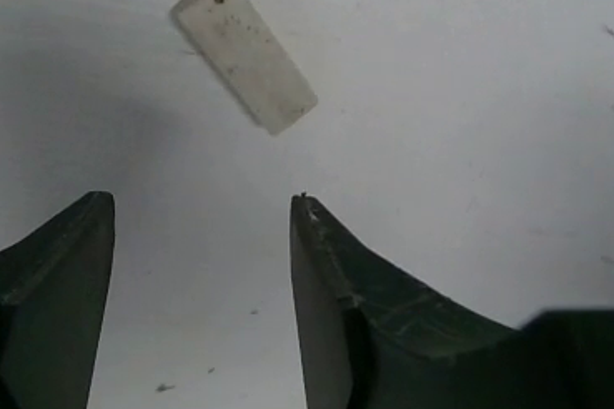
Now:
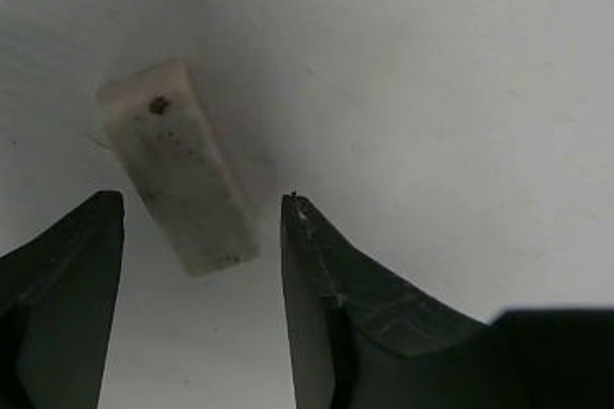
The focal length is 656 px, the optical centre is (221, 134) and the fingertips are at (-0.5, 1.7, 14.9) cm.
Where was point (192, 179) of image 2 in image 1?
[255, 50]
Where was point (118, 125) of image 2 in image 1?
[194, 19]
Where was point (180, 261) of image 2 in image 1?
[262, 122]
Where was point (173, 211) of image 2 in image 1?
[248, 80]
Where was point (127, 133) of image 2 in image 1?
[202, 24]
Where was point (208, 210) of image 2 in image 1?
[273, 72]
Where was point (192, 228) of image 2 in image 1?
[265, 91]
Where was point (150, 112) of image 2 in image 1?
[215, 3]
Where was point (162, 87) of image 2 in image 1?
out of view
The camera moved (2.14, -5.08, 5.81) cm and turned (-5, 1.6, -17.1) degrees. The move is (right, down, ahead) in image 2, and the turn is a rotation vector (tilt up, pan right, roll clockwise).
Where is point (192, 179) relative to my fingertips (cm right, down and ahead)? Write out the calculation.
In image 1: (255, 50)
Lens distortion: small
With the camera's turn undone = (255, 50) rotated by (5, -1.6, 17.1) degrees = (269, 3)
Parallax in y = 3 - 179 = -176 px
Pixels from centre = 3 - 134 = -131 px
Depth = (focal length × move down - pixels from centre × move ahead) / parallax = (656 × (-5.08) - (-131) × 5.81) / (-176) = (-3332.48 - (-761.11)) / (-176) = -2571.37 / (-176) = 14.6 cm
Right of the camera = (x - centre x) × depth / focal length = (192 - 221) × 14.6 / 656 = -0.6 cm
Down from the camera = (y - centre y) × depth / focal length = (179 - 134) × 14.6 / 656 = 1.0 cm
From the fingertips = (right, down, depth) - fingertips = (-0.6, 1.0, 14.6) - (-0.5, 1.7, 14.9) = (-0.1, -0.7, -0.3) cm
If I closed now, would that point be between the fingertips? yes
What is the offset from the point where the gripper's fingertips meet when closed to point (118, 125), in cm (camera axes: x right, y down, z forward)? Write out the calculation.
In image 1: (194, 19)
Lens distortion: small
With the camera's turn undone = (194, 19) rotated by (5, -1.6, 17.1) degrees = (220, -46)
Parallax in y = -46 - 125 = -171 px
Pixels from centre = -46 - 134 = -180 px
Depth = (focal length × move down - pixels from centre × move ahead) / parallax = (656 × (-5.08) - (-180) × 5.81) / (-171) = (-3332.48 - (-1045.8)) / (-171) = -2286.68 / (-171) = 13.4 cm
Right of the camera = (x - centre x) × depth / focal length = (118 - 221) × 13.4 / 656 = -2.1 cm
Down from the camera = (y - centre y) × depth / focal length = (125 - 134) × 13.4 / 656 = -0.2 cm
From the fingertips = (right, down, depth) - fingertips = (-2.1, -0.2, 13.4) - (-0.5, 1.7, 14.9) = (-1.6, -1.9, -1.5) cm
If I closed now, would that point be between the fingertips? no
